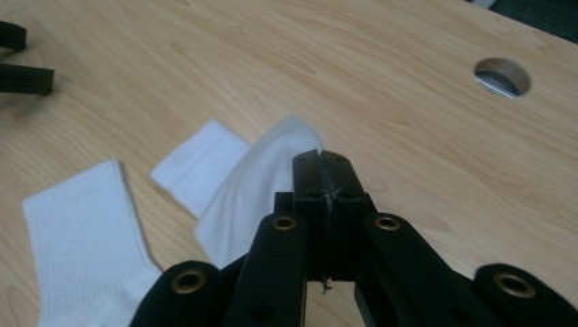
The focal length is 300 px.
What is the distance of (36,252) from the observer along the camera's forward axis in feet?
0.685

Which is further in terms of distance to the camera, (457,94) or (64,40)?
(64,40)

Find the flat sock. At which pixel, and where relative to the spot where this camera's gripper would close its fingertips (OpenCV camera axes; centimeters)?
(82, 239), offset (-15.7, 4.8, 9.9)

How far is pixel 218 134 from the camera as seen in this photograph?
252 mm

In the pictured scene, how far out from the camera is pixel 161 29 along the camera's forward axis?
0.320 meters

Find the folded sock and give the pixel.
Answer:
(255, 187)

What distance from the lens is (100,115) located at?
0.879 feet

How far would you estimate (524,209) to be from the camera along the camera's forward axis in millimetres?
217

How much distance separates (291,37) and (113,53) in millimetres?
185

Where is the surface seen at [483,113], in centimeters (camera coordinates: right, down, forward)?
(17.0, -4.3, 25.7)

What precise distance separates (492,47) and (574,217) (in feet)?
0.577

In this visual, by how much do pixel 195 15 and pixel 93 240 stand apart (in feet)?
0.829

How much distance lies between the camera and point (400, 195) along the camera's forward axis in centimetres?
22.4

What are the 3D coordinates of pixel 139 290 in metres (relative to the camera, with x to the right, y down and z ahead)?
(-0.097, 0.084, 0.193)

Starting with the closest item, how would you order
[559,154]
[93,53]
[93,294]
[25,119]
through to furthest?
[93,294] < [559,154] < [25,119] < [93,53]

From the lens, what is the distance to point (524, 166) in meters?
0.233

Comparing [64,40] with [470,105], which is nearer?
[470,105]

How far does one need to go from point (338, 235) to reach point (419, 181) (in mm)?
172

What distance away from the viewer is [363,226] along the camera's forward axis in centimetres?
7.4
